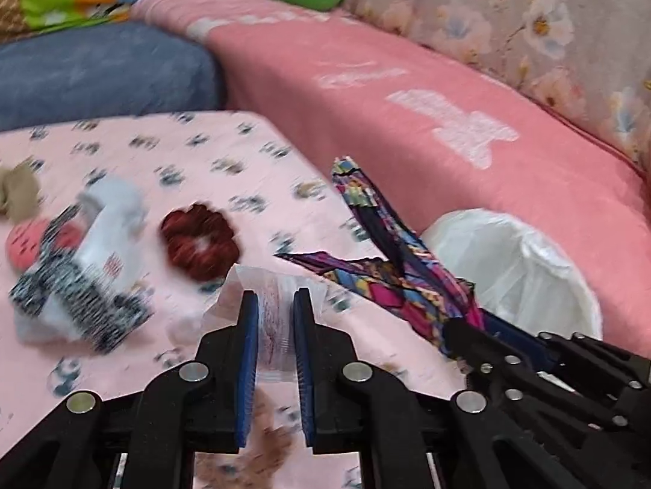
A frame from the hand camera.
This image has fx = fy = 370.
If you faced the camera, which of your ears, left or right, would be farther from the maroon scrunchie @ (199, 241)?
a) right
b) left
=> b) left
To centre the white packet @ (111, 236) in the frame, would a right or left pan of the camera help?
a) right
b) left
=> b) left
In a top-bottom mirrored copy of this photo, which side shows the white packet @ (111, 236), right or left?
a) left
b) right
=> a) left
